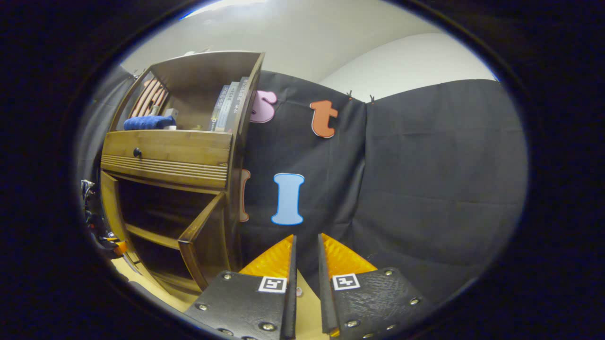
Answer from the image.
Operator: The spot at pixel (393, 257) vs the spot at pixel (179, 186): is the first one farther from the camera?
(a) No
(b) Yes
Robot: b
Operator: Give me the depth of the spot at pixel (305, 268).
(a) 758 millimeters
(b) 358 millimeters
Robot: a
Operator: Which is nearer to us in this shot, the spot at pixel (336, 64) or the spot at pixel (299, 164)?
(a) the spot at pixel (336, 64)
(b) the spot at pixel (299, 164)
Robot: b
